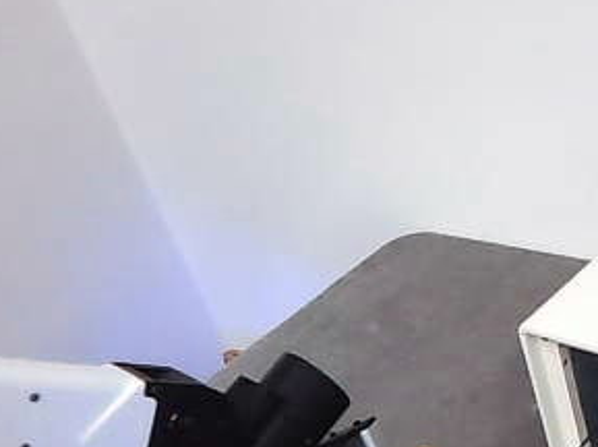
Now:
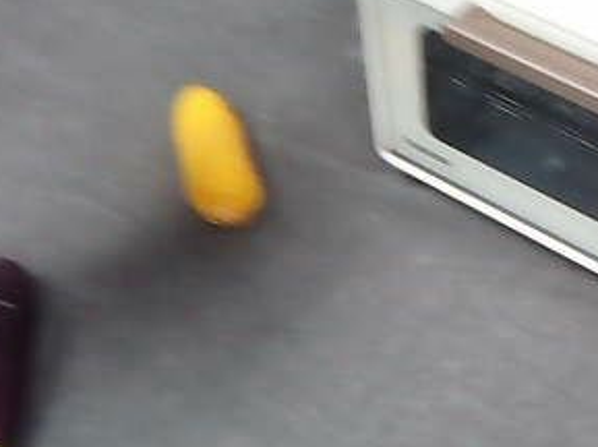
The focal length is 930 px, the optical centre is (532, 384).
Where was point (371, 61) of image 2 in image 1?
[544, 415]
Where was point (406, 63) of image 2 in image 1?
[570, 414]
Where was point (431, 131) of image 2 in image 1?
out of view
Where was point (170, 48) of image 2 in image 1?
[397, 424]
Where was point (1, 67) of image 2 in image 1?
out of view
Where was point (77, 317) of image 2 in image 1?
out of view
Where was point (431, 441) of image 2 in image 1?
out of view
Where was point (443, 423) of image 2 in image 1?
out of view
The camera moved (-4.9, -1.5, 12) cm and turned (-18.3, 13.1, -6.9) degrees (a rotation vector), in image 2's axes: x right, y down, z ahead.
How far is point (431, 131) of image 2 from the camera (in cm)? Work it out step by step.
Same point in image 1: out of view, so can't triangulate
Depth ~ 64.5 cm
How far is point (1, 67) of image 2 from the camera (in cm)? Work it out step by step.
Same point in image 1: out of view, so can't triangulate
Depth ~ 75.1 cm
